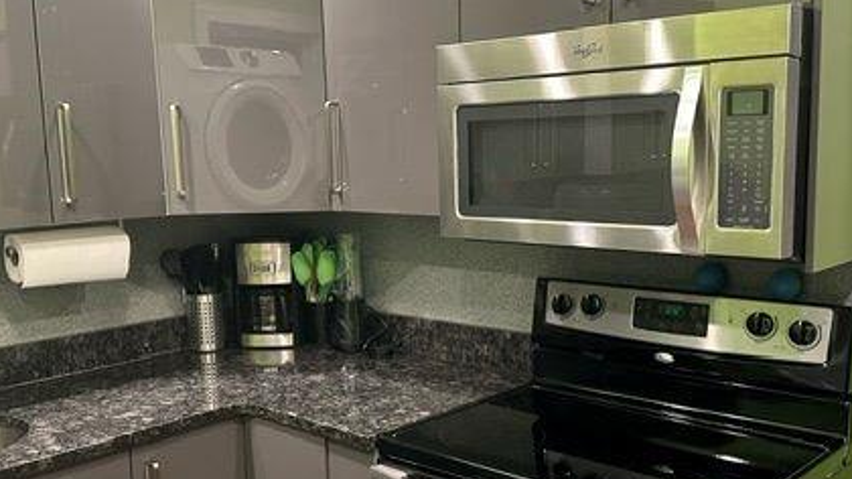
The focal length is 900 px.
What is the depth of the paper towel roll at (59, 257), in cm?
224.8
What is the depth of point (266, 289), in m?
2.643
